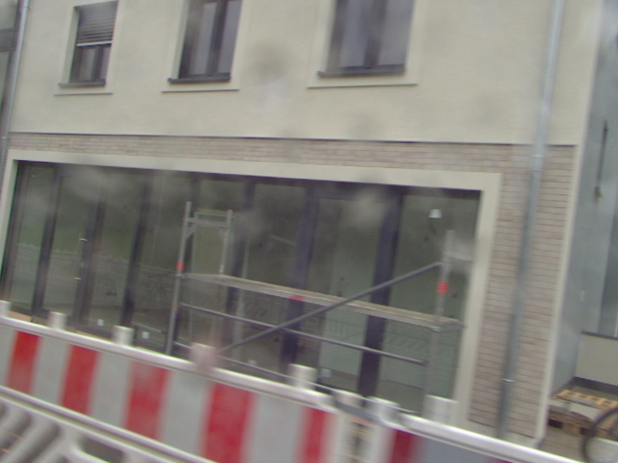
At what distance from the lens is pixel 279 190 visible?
8531mm

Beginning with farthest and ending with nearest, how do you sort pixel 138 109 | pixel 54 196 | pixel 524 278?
1. pixel 54 196
2. pixel 138 109
3. pixel 524 278

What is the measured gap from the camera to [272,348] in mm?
10249

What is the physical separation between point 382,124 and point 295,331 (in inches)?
98.1

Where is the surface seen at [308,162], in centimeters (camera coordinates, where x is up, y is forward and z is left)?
(81, 712, 1)

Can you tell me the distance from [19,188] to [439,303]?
24.3ft

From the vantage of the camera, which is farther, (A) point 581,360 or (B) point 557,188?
(A) point 581,360

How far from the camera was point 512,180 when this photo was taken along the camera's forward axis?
19.4 feet

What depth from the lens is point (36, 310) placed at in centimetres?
959

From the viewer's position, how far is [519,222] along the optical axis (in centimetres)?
584

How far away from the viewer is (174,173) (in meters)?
8.34

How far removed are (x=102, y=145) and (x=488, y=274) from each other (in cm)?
619

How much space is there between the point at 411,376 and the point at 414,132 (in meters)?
3.87

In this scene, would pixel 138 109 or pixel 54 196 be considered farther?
pixel 54 196

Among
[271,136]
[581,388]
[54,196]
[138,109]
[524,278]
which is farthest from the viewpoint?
[581,388]

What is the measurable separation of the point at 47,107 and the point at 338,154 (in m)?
5.76

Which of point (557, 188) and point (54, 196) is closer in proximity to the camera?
point (557, 188)

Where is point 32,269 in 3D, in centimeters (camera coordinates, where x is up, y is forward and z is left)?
(-68, 1067, 508)

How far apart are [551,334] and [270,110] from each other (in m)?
4.21

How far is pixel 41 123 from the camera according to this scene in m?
9.99

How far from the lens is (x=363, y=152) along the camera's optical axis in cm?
678

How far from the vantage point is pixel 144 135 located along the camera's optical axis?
8.67 m

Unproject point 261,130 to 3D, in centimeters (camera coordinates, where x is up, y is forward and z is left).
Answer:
(125, 755, 61)
